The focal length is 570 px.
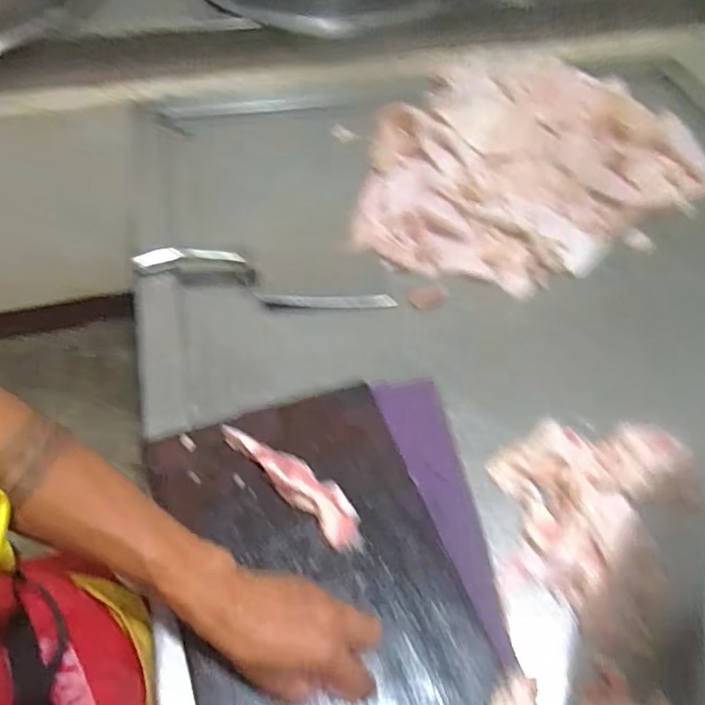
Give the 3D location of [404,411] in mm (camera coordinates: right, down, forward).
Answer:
(60, 67, 656)

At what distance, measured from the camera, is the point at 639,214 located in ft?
2.858

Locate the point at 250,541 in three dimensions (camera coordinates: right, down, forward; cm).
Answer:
(-9.9, 18.3, 55.6)

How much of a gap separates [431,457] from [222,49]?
59.52 inches

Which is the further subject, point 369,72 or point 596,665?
point 369,72

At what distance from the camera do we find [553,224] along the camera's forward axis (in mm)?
822

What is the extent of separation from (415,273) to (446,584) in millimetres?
421

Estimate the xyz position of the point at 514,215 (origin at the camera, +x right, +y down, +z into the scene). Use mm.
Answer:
(234, -197, 828)

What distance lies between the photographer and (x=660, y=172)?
35.47 inches

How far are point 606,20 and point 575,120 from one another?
75.3 centimetres

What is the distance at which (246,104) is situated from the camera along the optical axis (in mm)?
1114

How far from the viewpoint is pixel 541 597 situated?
1.820 ft

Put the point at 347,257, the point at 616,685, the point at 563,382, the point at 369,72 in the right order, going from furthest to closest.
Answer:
the point at 369,72 → the point at 347,257 → the point at 563,382 → the point at 616,685

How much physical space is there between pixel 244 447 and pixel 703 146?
2.876ft

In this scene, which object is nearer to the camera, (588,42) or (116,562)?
(116,562)

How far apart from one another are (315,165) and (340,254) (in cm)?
21.6

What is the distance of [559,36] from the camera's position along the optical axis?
144.1 cm

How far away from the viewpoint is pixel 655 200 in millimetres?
884

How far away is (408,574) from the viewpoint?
539 mm

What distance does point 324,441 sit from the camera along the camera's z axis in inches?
24.62

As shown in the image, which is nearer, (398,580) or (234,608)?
(234,608)

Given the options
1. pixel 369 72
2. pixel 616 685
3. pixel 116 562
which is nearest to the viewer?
pixel 116 562

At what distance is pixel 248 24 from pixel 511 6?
64.2 cm
